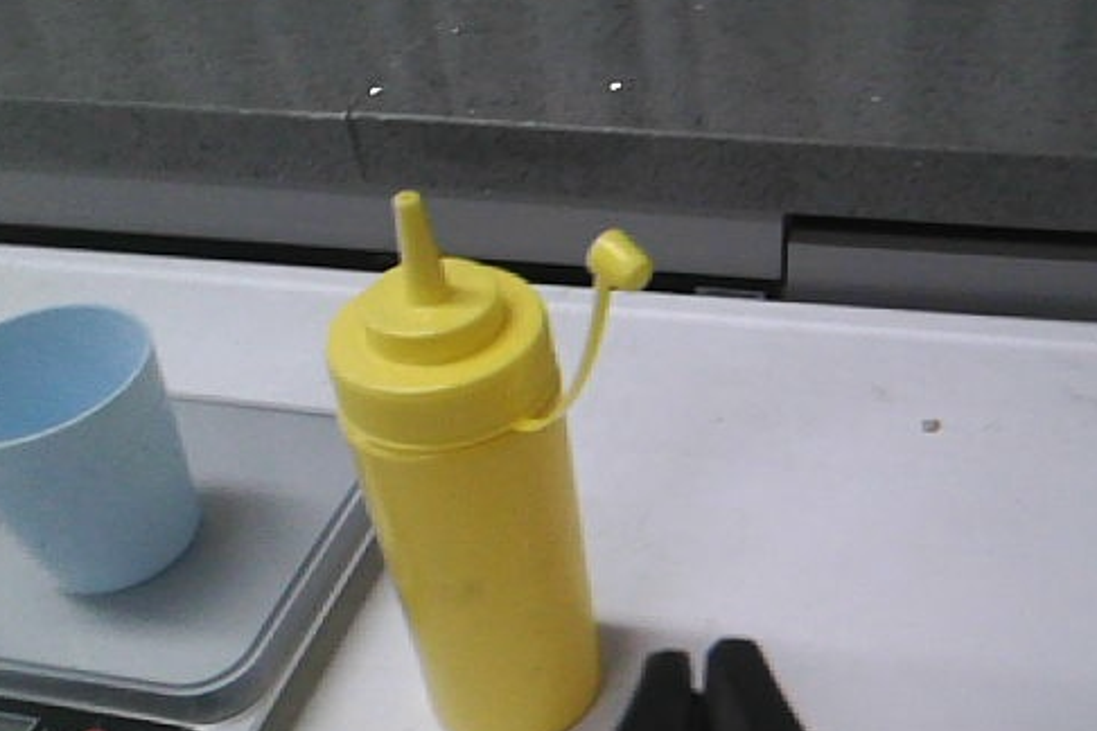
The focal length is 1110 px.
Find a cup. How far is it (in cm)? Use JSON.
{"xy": [89, 481], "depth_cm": 36.4}
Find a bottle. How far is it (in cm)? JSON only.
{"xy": [454, 402], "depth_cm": 29.0}
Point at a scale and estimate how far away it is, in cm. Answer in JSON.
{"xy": [129, 700], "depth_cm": 37.9}
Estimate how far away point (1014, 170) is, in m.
0.513
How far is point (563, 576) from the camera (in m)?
0.347
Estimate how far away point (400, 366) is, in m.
0.291
